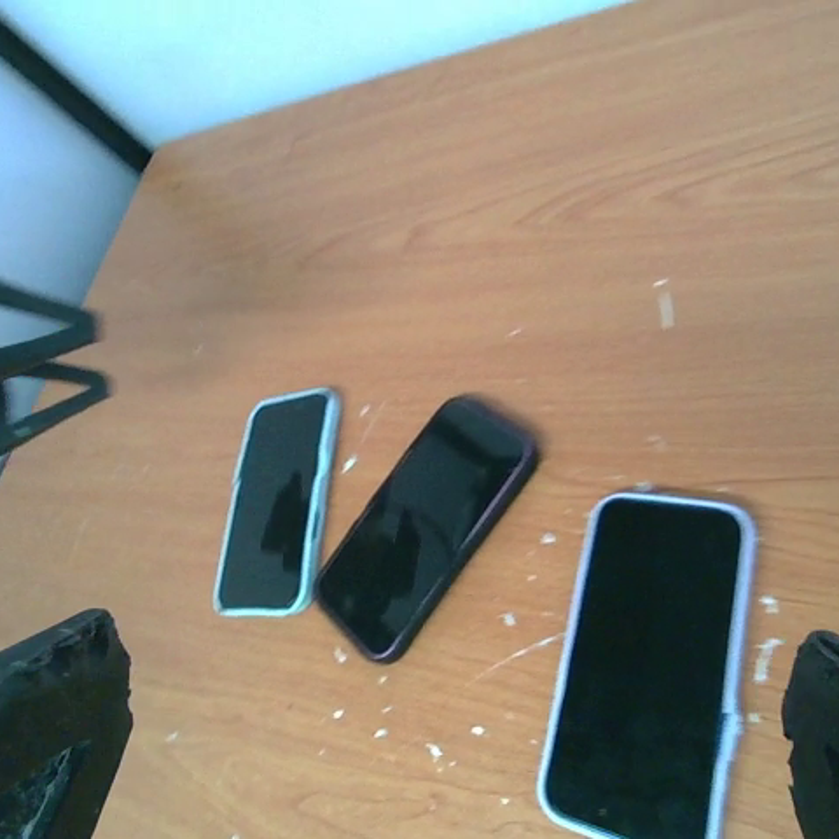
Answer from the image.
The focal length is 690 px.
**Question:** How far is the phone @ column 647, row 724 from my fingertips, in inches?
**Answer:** 9.3 in

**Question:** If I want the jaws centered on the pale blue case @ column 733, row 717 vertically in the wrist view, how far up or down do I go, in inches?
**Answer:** 6.5 in down

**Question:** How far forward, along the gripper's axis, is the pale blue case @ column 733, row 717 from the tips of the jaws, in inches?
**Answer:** 4.8 in

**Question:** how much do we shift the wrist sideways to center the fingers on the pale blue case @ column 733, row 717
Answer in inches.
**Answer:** 4.5 in to the right

